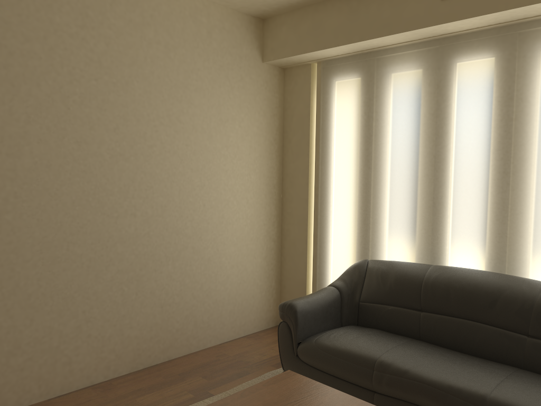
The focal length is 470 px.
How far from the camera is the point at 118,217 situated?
3.48 m

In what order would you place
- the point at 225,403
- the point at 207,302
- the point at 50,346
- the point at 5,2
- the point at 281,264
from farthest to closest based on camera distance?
1. the point at 281,264
2. the point at 207,302
3. the point at 50,346
4. the point at 5,2
5. the point at 225,403

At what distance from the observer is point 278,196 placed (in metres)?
4.71

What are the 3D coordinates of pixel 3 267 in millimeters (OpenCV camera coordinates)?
(-1680, 404, 2947)

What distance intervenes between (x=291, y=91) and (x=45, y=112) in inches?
91.7

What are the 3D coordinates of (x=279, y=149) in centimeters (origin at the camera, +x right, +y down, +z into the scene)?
(9, -53, 468)

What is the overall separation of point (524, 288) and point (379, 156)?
1533 mm

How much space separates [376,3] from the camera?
3.57 meters

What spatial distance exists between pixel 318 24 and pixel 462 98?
1355mm

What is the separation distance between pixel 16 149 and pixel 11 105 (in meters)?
0.28

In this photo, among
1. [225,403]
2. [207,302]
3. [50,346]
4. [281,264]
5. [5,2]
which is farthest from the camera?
[281,264]

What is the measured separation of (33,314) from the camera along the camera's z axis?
3.09m

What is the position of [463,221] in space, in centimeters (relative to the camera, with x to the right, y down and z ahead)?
(142, 14, 345)

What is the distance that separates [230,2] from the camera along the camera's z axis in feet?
13.1

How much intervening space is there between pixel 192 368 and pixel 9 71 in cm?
250

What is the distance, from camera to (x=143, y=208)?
3631 millimetres

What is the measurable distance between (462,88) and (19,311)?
3.41m

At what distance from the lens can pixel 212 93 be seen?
4.04 meters

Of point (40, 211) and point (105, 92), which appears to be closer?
point (40, 211)

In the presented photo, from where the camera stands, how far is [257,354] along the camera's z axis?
159 inches

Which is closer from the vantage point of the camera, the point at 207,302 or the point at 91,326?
the point at 91,326

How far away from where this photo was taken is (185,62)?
3830 mm

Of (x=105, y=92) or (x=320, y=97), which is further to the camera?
(x=320, y=97)
